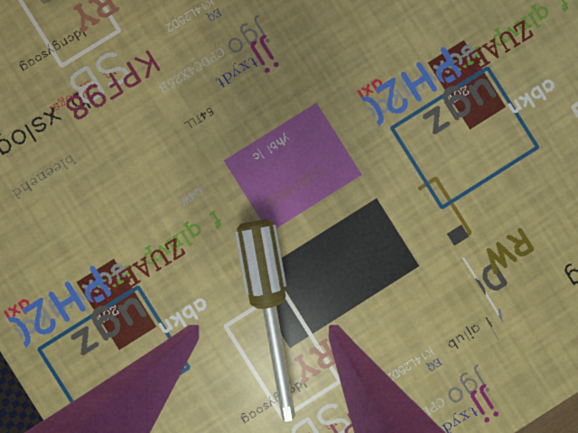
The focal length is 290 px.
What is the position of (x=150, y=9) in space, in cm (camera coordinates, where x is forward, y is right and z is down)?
(20.9, -10.1, -15.1)

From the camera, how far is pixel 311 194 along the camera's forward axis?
0.687 feet

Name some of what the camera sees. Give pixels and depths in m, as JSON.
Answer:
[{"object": "screwdriver", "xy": [266, 295], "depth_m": 0.183}]

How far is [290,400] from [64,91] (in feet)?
0.886

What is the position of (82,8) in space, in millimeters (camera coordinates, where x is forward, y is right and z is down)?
(209, -150, -152)

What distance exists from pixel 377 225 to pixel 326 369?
112mm

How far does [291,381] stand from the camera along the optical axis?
208 millimetres

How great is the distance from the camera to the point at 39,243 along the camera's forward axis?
207 mm

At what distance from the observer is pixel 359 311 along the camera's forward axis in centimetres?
20.9

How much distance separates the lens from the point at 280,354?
19.1 centimetres

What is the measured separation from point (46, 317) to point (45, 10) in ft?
0.734

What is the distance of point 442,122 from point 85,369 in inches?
12.44

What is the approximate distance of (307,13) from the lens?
0.210m

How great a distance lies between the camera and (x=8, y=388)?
1.601 feet

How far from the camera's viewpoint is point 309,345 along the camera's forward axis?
0.209 meters
